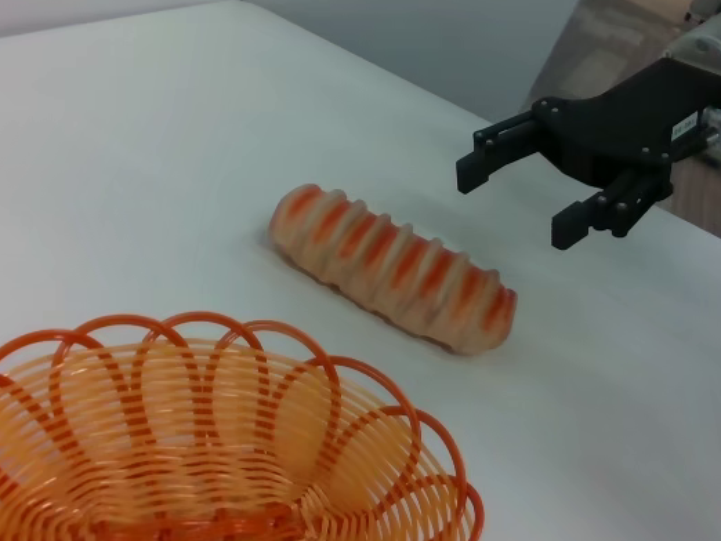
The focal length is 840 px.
the bread at [392, 268] vs the basket at [437, 492], which is further away The bread
Determine whether pixel [58, 61] or pixel [195, 279] is closer to the camera. Pixel [195, 279]
Is pixel [145, 268] less than 61 cm out from the lens? Reply YES or NO. YES
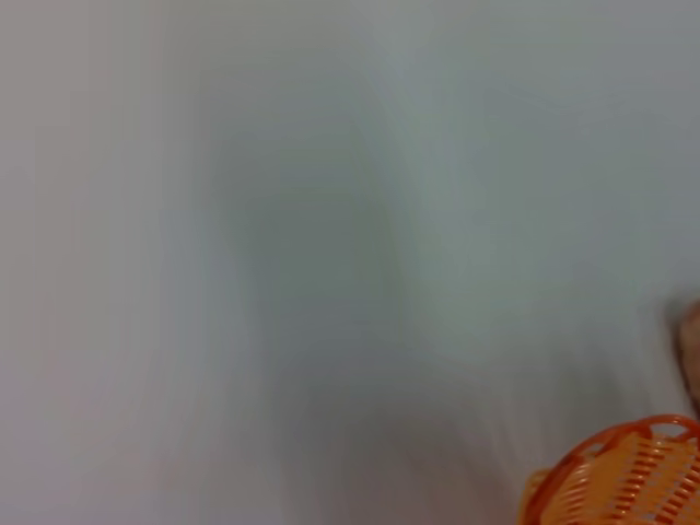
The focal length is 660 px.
Is pixel [103, 106] less than 20 cm out from the lens? Reply YES or NO. NO
